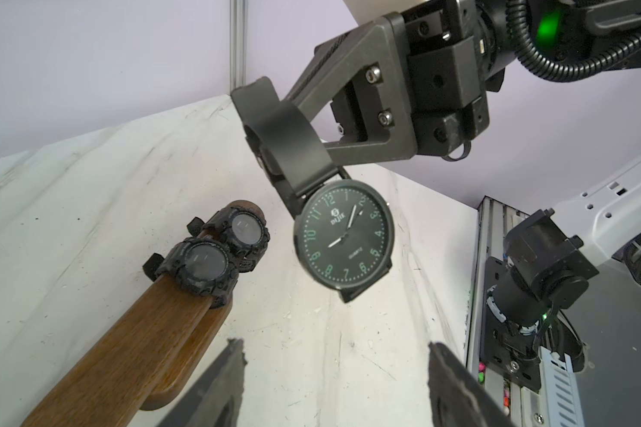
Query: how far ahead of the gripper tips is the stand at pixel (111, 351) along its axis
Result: 75 mm
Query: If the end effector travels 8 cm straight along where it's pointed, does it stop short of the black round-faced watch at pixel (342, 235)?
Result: no
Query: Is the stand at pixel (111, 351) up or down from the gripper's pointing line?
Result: down
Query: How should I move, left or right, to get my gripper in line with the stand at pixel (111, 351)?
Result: left
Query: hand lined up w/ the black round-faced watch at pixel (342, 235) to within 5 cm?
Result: yes
